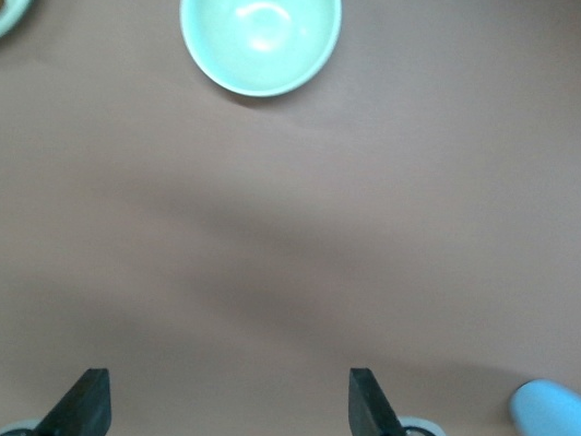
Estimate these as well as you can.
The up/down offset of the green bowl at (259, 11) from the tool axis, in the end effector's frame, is 0.236 m up.
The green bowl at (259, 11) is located 0.348 m from the end effector's fingertips.
